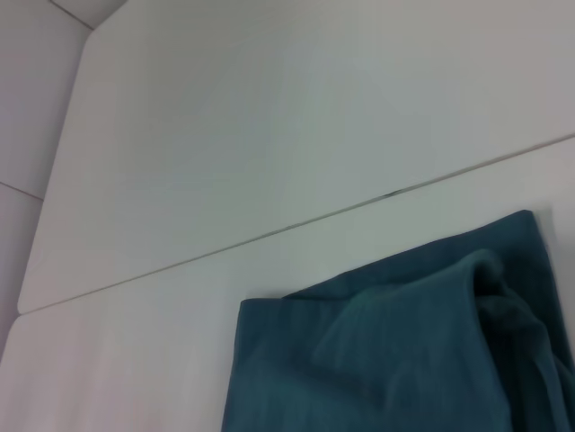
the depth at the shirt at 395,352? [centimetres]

38.1 centimetres

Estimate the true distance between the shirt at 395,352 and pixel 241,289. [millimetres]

191 millimetres

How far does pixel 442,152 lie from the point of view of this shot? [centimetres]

42.6 centimetres

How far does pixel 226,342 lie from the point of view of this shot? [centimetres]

51.2 centimetres

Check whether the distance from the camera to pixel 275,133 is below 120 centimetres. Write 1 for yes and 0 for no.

1

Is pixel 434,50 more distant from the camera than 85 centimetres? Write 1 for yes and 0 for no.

0

